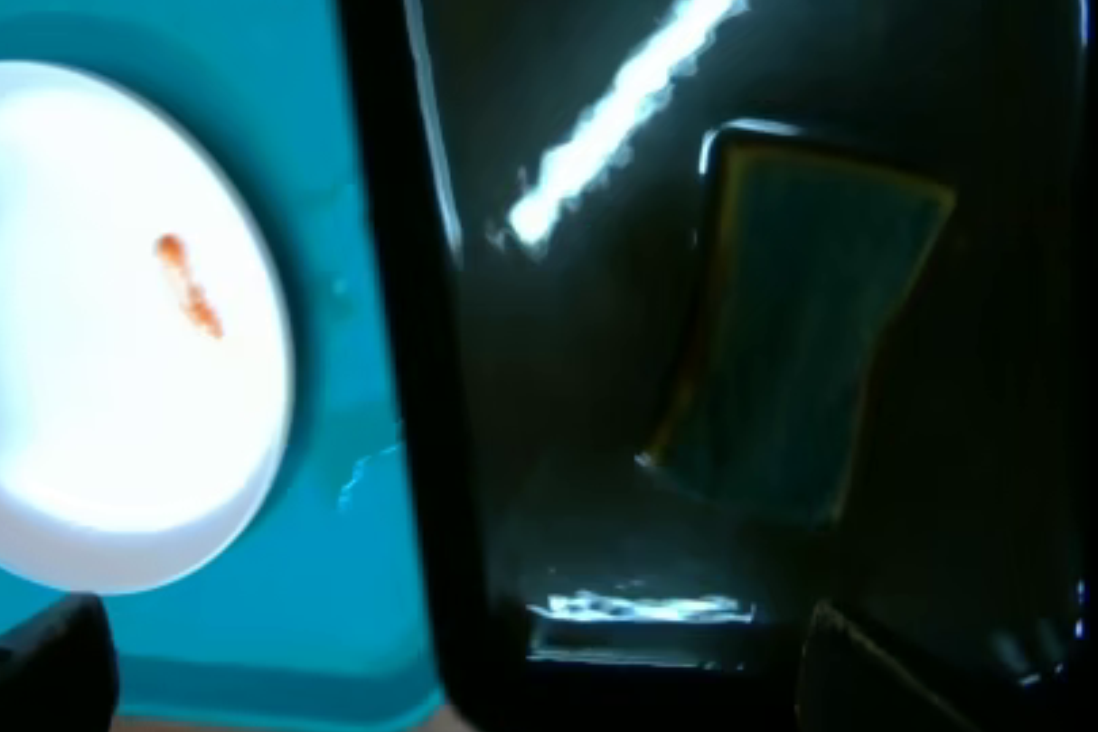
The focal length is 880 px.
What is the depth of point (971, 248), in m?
0.228
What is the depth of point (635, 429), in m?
0.265
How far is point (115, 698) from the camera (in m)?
0.097
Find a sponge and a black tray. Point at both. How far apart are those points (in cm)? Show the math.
Sponge: at (801, 326), depth ≈ 24.2 cm
Black tray: at (489, 245), depth ≈ 26.5 cm
Gap across the image ≈ 8.9 cm
Depth gap = 26.5 - 24.2 = 2.3 cm
Total distance = sqrt(gap across the image^2 + depth gap^2) = sqrt(8.9^2 + 2.3^2) = 9.2 cm
